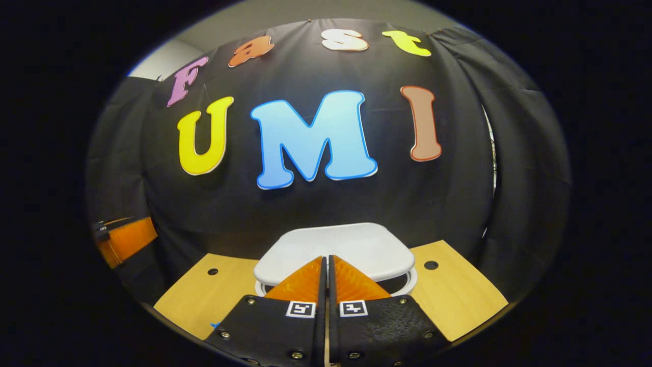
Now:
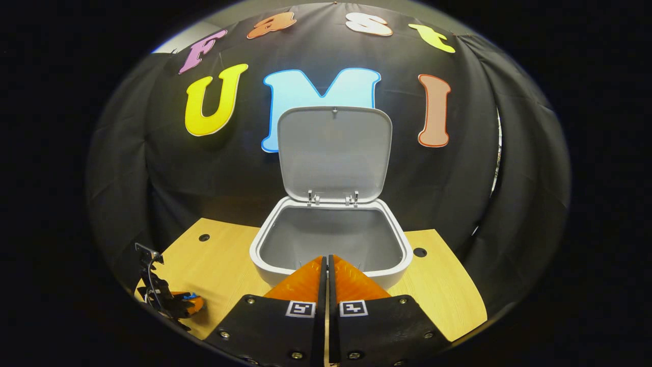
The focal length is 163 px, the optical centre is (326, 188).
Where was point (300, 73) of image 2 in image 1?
[285, 103]
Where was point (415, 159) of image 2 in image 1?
[411, 176]
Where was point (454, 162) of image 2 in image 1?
[451, 170]
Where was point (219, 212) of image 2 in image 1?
[225, 248]
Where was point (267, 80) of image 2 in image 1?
[254, 114]
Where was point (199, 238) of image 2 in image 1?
[208, 272]
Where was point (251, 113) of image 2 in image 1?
[243, 149]
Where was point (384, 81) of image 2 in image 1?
[368, 101]
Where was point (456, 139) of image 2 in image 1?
[449, 147]
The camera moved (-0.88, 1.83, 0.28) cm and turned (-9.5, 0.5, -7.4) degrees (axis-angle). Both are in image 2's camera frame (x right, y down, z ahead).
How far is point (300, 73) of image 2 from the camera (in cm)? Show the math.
In image 1: (285, 103)
Lens distortion: too large to triangulate
Estimated depth: about 35.5 cm
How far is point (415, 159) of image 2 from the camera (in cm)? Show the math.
In image 1: (411, 176)
Lens distortion: too large to triangulate
Estimated depth: about 45.7 cm
